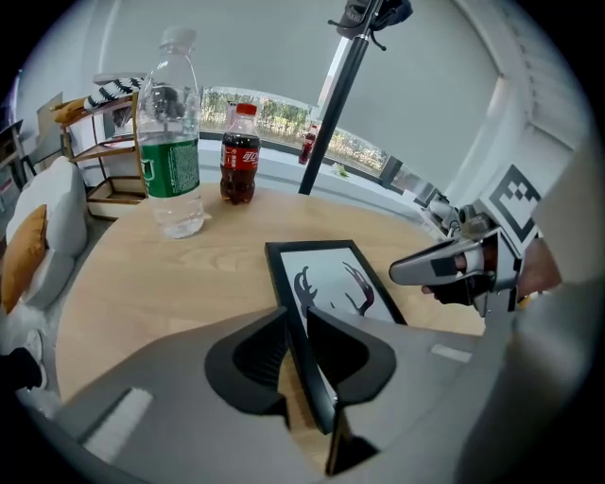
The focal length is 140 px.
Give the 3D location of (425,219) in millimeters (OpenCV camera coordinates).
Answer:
(865, -137, 789)

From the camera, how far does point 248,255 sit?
175 mm

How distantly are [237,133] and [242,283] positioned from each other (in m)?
0.199

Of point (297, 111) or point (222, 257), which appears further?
point (297, 111)

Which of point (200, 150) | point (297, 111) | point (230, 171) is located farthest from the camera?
point (297, 111)

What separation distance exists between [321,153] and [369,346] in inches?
21.60

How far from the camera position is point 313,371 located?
10.1 centimetres

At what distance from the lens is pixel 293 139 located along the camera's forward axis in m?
0.965

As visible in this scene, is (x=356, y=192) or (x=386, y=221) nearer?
(x=386, y=221)

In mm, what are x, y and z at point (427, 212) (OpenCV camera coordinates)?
(1155, -249, 1024)

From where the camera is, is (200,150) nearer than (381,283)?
No

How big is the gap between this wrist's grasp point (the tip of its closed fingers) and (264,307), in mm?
53

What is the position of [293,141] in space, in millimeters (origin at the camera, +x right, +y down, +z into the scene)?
(-50, -764, 977)

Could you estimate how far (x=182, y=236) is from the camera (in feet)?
0.519

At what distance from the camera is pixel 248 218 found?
0.739 feet

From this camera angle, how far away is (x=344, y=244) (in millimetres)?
232

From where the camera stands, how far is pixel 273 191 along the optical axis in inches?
12.50

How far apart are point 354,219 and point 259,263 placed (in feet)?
0.853

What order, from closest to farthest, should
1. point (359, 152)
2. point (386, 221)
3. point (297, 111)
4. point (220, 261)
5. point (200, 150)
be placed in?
1. point (220, 261)
2. point (386, 221)
3. point (200, 150)
4. point (297, 111)
5. point (359, 152)

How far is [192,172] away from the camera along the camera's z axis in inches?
4.80

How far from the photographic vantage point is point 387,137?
83.0 centimetres

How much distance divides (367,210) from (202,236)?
42.7cm

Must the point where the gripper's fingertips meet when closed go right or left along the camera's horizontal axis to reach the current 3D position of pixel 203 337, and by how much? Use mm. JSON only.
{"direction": "left", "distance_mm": 51}

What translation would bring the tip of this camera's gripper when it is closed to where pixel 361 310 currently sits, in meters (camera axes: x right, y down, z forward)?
(0.066, 0.032, 0.044)

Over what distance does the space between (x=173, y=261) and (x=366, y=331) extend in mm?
198

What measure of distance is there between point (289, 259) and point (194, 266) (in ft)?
0.376

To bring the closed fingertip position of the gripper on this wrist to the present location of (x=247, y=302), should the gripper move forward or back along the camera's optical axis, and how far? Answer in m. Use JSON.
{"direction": "forward", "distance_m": 0.024}
